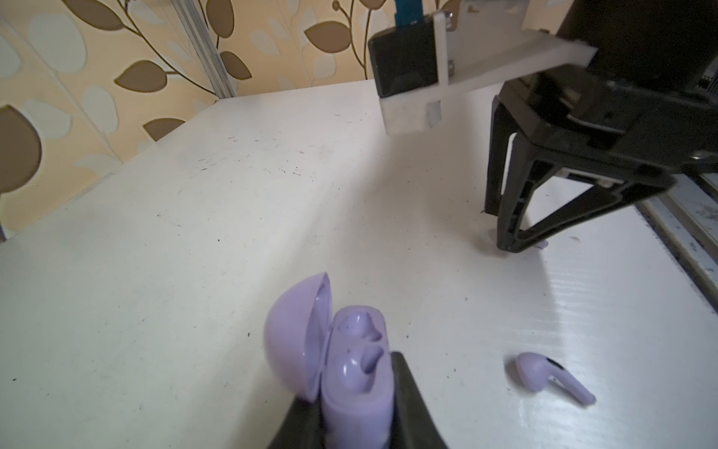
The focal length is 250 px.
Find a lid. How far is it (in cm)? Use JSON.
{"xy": [297, 323], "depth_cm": 7.3}
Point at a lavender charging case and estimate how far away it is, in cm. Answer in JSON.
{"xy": [325, 354], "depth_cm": 7.8}
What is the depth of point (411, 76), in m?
0.120
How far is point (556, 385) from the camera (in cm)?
12.8
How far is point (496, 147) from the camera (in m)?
0.165
